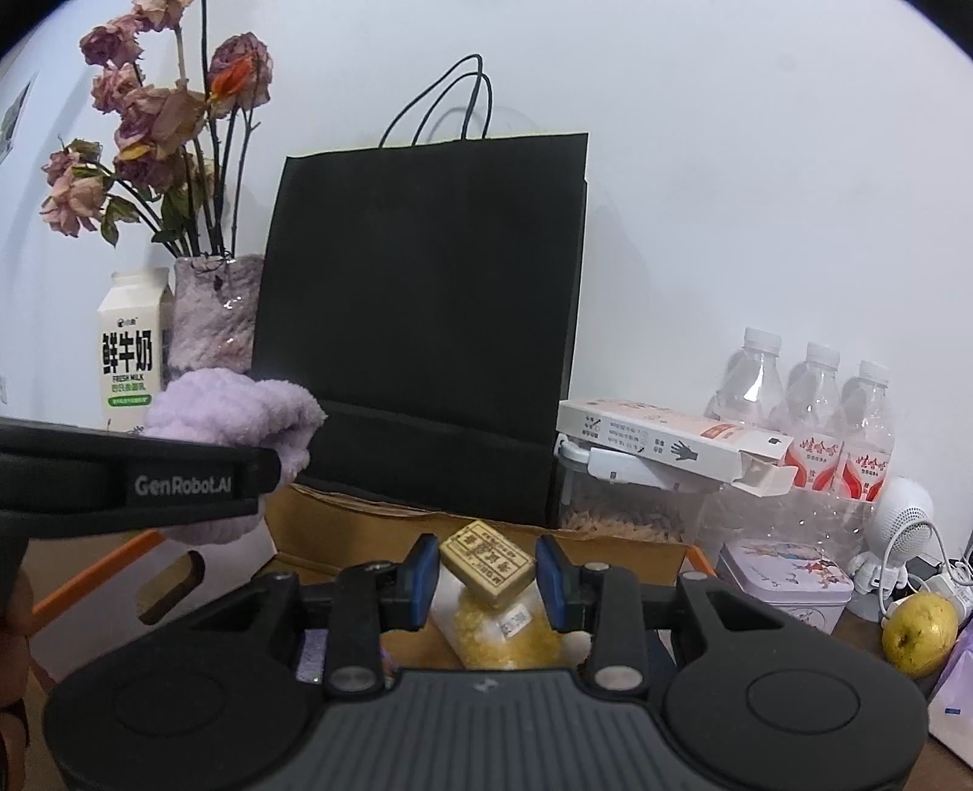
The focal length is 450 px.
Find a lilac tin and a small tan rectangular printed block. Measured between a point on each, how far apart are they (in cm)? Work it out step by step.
Lilac tin: pixel (785, 585), depth ~ 24.4 cm
Small tan rectangular printed block: pixel (487, 563), depth ~ 14.1 cm
Gap across the image ~ 20.9 cm
Depth gap = 24.4 - 14.1 = 10.3 cm
Straight-line distance = sqrt(gap across the image**2 + depth gap**2) = sqrt(20.9**2 + 10.3**2) = 23.3 cm
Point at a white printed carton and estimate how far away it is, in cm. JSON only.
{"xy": [669, 445], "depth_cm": 25.4}
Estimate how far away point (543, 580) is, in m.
0.12
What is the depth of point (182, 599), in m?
0.21
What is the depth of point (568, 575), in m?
0.10
